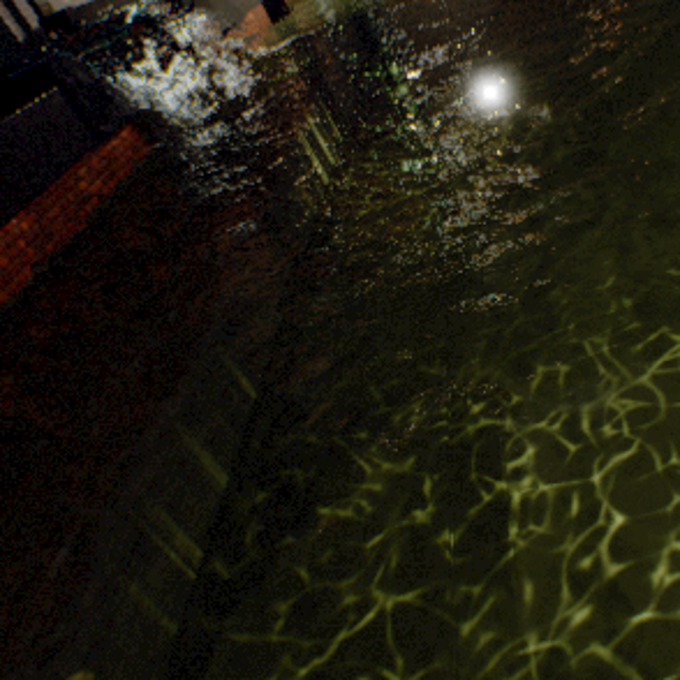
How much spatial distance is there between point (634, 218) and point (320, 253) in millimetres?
5642

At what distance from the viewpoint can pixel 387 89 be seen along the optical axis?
1734 centimetres

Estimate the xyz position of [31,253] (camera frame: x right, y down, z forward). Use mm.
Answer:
(-2746, -801, 7431)

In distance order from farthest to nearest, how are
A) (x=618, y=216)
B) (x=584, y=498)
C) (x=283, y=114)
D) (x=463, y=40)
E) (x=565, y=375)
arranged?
(x=463, y=40)
(x=283, y=114)
(x=618, y=216)
(x=565, y=375)
(x=584, y=498)

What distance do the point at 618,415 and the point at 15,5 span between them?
11063mm

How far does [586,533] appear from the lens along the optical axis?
7.01m

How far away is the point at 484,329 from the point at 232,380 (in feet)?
11.7

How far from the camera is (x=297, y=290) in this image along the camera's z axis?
12.4m

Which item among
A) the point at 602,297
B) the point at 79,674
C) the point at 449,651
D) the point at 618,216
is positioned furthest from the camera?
the point at 618,216

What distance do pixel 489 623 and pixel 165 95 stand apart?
8.68 m

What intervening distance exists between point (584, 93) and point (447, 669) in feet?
39.1

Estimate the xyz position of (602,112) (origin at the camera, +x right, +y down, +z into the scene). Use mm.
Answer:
(5177, -4477, 13801)

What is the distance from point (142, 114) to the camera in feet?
33.4

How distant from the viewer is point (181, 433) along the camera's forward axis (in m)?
8.45

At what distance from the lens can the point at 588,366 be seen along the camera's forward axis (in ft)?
29.0

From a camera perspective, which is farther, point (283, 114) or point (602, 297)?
point (283, 114)

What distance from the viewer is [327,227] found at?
48.0 ft

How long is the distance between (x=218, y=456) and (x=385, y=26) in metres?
11.6

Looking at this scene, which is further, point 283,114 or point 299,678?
point 283,114

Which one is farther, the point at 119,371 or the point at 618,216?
the point at 618,216

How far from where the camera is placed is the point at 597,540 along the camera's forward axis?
687cm

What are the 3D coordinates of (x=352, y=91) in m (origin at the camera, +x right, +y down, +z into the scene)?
(0.51, -7.20, 21.63)

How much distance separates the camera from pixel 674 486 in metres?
6.87
